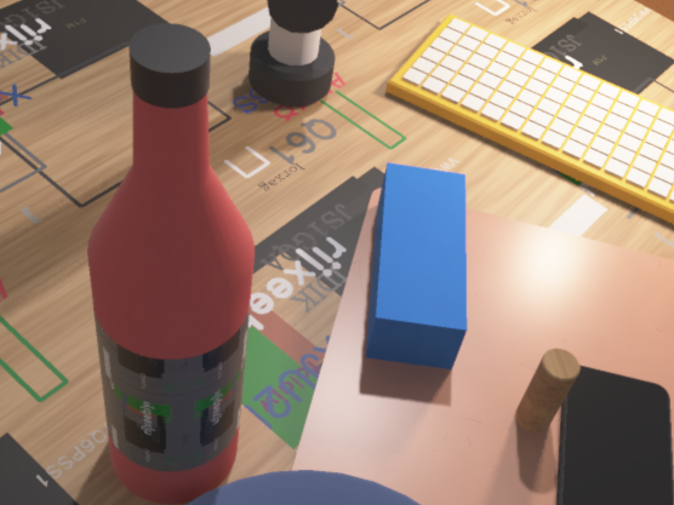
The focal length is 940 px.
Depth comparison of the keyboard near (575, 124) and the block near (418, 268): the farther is the keyboard.
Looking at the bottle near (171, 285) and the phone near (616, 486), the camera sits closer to the bottle.
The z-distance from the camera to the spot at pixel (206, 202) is 401 millimeters.
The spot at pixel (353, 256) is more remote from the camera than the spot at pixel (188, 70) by 351 millimeters.
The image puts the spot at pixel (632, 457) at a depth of 601 millimeters.
